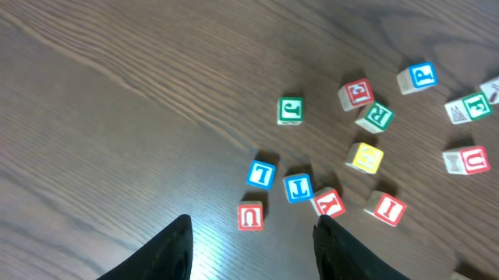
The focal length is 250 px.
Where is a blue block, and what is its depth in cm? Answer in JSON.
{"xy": [262, 170], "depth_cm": 31.1}
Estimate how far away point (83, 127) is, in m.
0.354
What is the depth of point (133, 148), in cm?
34.9
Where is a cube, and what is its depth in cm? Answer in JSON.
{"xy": [416, 78], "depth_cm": 31.5}
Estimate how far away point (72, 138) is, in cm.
35.3
